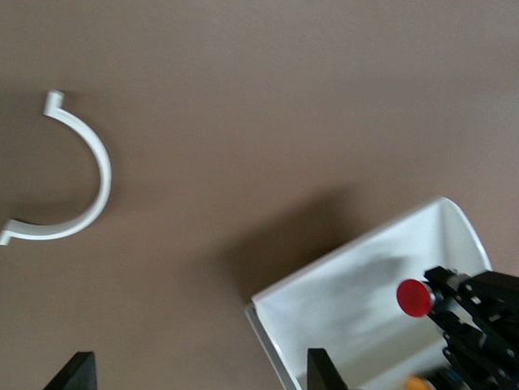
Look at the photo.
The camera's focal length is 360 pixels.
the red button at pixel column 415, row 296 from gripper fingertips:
323 millimeters.
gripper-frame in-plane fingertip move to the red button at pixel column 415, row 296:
Right by 221 millimeters and down by 41 millimeters.
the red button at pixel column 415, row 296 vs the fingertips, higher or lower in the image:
Higher.
